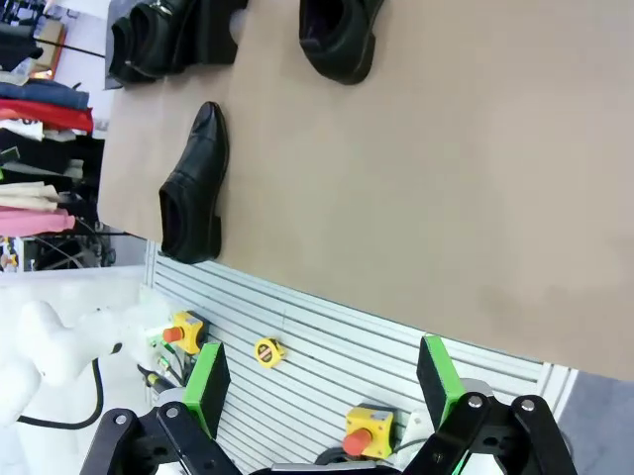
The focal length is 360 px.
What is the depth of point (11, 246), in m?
2.26
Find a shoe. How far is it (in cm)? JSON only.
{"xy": [192, 237], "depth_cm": 53.4}
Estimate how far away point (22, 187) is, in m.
1.27
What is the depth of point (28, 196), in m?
1.30
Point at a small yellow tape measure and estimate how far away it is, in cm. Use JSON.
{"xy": [269, 351], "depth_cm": 69.5}
